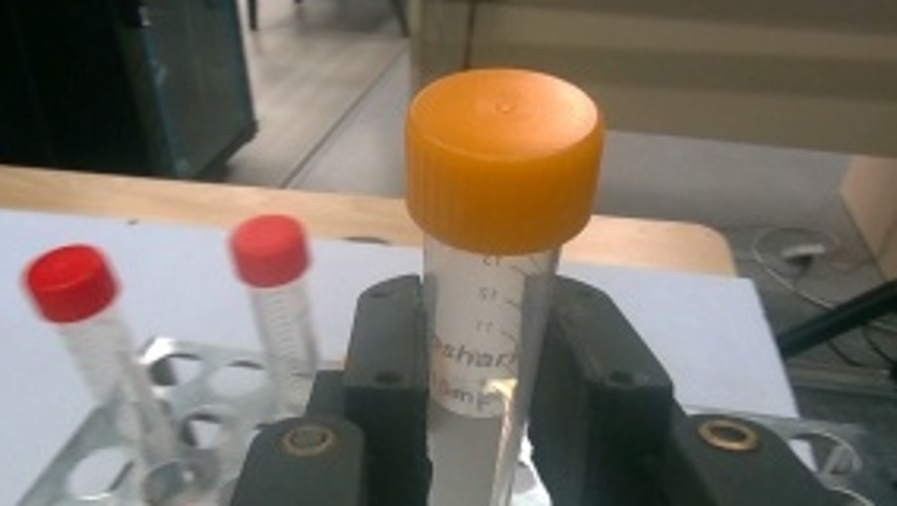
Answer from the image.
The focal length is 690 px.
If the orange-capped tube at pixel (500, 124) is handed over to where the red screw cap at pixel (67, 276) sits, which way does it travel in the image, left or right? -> left
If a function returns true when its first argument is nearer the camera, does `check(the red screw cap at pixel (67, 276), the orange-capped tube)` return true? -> no
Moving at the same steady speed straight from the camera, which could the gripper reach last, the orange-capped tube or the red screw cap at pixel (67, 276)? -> the red screw cap
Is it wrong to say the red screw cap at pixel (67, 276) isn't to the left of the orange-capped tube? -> yes
